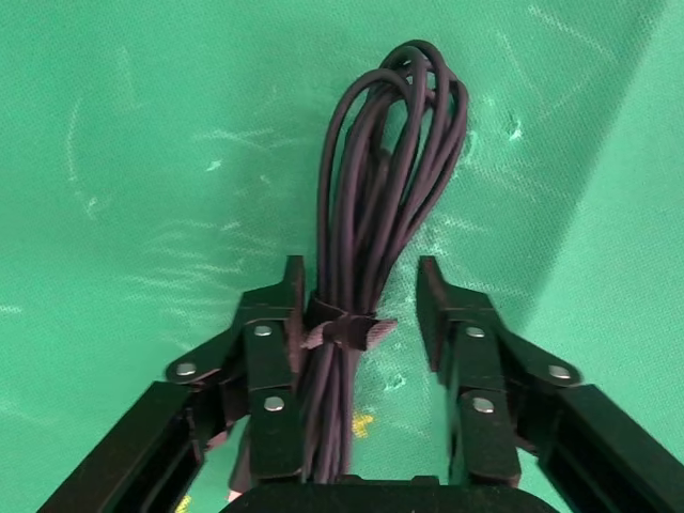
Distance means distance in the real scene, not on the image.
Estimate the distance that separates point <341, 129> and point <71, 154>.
The Euclidean distance from point <341, 129> to point <71, 154> measures 0.096 m.
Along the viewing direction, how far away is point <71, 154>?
The z-distance from the camera to point <71, 154> is 0.163 m.
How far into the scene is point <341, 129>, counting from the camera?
Point <341, 129> lies at roughly 0.160 m from the camera.
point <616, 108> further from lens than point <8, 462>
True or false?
false
